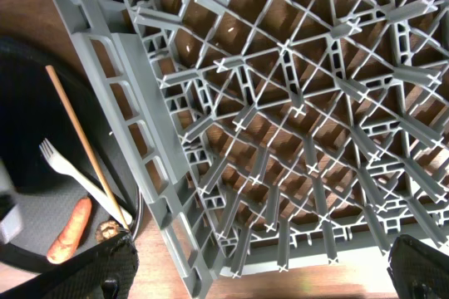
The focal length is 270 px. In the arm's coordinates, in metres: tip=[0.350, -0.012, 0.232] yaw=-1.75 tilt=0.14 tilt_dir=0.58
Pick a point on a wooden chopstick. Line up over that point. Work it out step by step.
Wooden chopstick: pixel (51, 70)
Spot straight below the gripper: (283, 116)
Error right in the image ≈ -0.282 m
Error up in the image ≈ 0.048 m
Image right, in the arm's axes = (cos(yaw), sin(yaw)) = (cos(-1.75), sin(-1.75)) = (-0.178, -0.984)
Image up, in the arm's axes = (-sin(yaw), cos(yaw)) = (0.984, -0.178)
Move = error right · image right + error up · image up = -0.282 · (-0.178, -0.984) + 0.048 · (0.984, -0.178) = (0.097, 0.269) m
Goal = tip + move = (0.350, -0.012) + (0.097, 0.269) = (0.447, 0.257) m
Distance to move = √(0.097² + 0.269²) = 0.286 m
Lined up to begin with (within 0.02 m)? 0.286 ≥ 0.02, so no
